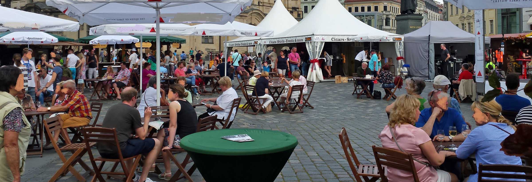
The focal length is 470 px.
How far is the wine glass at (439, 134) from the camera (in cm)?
462.1
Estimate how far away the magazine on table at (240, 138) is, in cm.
428.1
